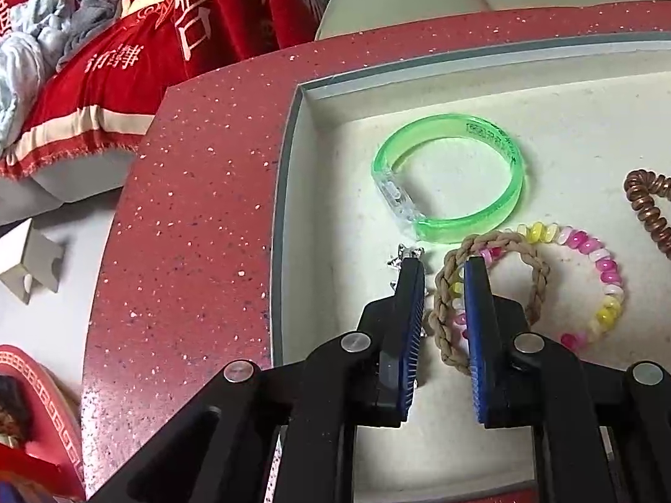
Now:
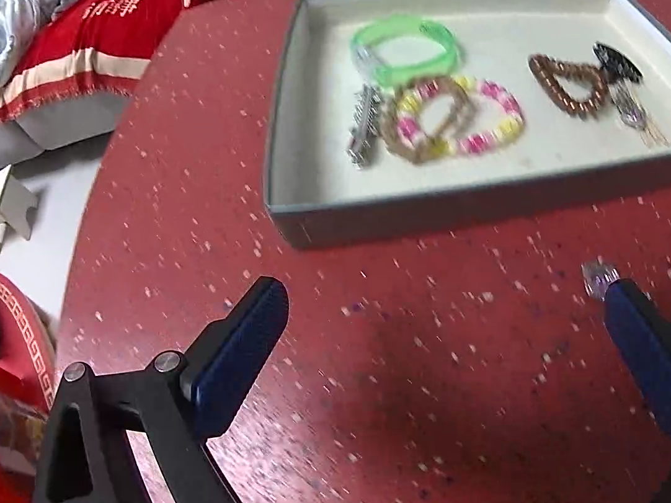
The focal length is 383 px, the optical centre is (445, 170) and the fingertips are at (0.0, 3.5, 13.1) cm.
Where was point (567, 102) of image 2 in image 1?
out of view
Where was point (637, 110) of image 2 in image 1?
out of view
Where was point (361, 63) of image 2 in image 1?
[391, 205]
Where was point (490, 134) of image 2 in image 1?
[585, 329]
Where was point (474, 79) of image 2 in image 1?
[556, 227]
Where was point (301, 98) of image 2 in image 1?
[311, 260]
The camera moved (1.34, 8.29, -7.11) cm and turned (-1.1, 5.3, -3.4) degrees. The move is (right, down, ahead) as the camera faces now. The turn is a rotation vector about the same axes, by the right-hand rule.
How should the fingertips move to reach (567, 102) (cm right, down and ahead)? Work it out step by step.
In image 1: out of view, so can't triangulate
Depth ≈ 23.1 cm
Right of the camera ≈ 7.7 cm
Down from the camera ≈ -4.3 cm
From the fingertips = (right, down, depth) - fingertips = (7.7, -4.3, 23.1) - (0.0, 3.5, 13.1) = (7.7, -7.8, 10.0) cm
Between the fingers? no
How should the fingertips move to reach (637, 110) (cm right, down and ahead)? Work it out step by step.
In image 1: out of view, so can't triangulate
Depth ≈ 24.0 cm
Right of the camera ≈ 13.3 cm
Down from the camera ≈ -4.2 cm
From the fingertips = (right, down, depth) - fingertips = (13.3, -4.2, 24.0) - (0.0, 3.5, 13.1) = (13.3, -7.7, 10.9) cm
Between the fingers? no
